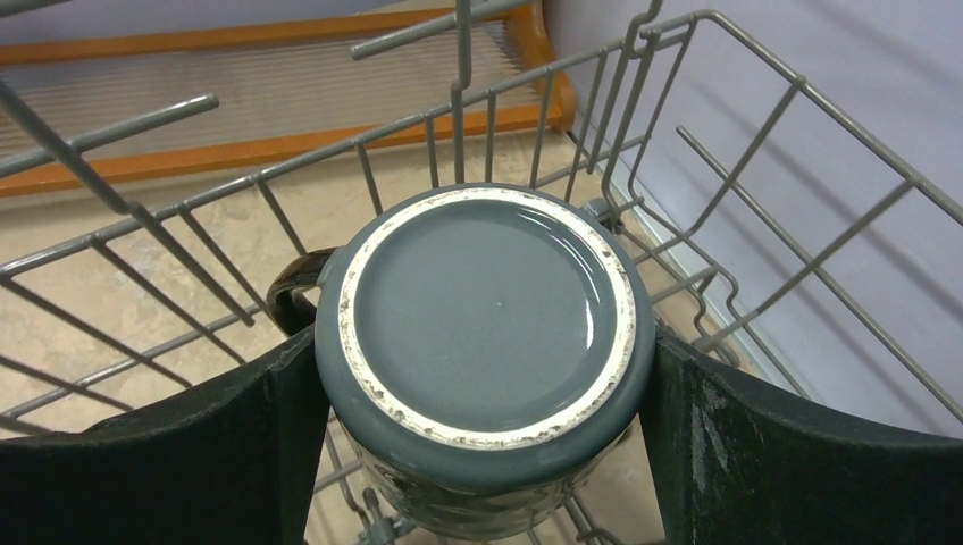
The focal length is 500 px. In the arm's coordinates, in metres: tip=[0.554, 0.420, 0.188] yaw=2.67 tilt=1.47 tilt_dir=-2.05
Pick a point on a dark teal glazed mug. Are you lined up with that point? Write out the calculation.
Dark teal glazed mug: at (483, 318)
Where the gripper would land, going straight down: (485, 330)
Gap right in the picture ≈ -0.001 m
Gap up in the picture ≈ -0.012 m (as if seen from straight overhead; perspective puts the point's pixel above the landing spot)
Picture right, in the arm's axes = (cos(yaw), sin(yaw)) = (cos(2.67), sin(2.67)) = (-0.891, 0.454)
Picture up, in the arm's axes = (-sin(yaw), cos(yaw)) = (-0.454, -0.891)
Move = gap right × picture right + gap up × picture up = -0.001 × (-0.891, 0.454) + (-0.012) × (-0.454, -0.891) = (0.006, 0.010) m
Goal = tip + move = (0.554, 0.420) + (0.006, 0.010) = (0.560, 0.430) m
Distance to move = √(0.006² + 0.010²) = 0.012 m
Lined up (within 0.02 m)? 0.012 < 0.02, so yes
